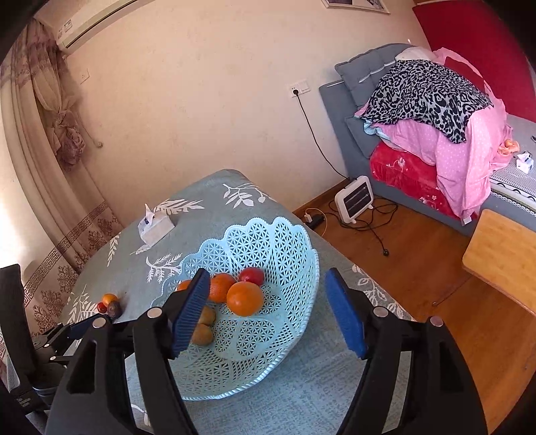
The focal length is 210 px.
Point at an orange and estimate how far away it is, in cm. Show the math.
Pixel: (244, 296)
Opposite edges: (226, 298), (263, 298)
Apparent size = 263 - 226 = 37 px
True size ≈ 3.5 cm
Depth = focal length · true size / apparent size = 210 · 3.5 / 37 = 19.9 cm
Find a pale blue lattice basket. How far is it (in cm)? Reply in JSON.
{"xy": [248, 348], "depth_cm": 17.6}
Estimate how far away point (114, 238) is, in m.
0.646
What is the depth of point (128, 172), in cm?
112.4
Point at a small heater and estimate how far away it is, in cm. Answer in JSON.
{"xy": [356, 197], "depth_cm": 130.9}
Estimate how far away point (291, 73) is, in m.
1.237
